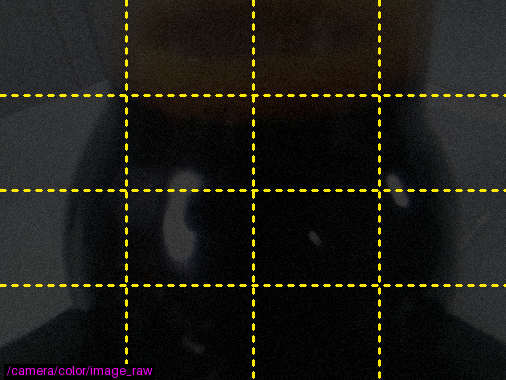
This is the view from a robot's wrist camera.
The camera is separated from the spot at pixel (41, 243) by 284 mm.
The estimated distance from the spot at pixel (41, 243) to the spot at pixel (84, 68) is 682 mm.
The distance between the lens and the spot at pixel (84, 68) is 867 mm.
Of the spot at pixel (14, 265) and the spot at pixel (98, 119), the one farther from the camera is the spot at pixel (98, 119).
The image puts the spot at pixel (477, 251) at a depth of 251 mm.
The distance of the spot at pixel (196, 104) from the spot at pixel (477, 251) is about 270 mm.
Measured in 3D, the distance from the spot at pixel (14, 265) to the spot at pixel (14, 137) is 181 mm.
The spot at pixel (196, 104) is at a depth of 389 mm.
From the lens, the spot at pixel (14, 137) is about 399 mm away.
